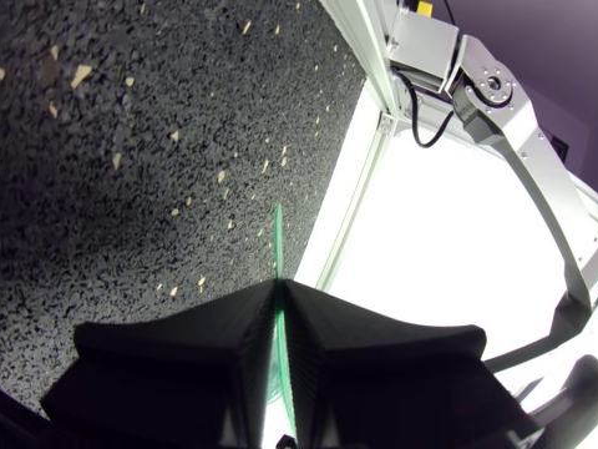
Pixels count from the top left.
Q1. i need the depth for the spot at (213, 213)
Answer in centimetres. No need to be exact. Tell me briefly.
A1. The spot at (213, 213) sits 12 centimetres from the camera.

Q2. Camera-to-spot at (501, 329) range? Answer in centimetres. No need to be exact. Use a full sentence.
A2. Looking through the camera, the spot at (501, 329) is about 62 centimetres away.

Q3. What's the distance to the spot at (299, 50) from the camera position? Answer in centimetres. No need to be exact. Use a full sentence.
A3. The image puts the spot at (299, 50) at a depth of 13 centimetres.

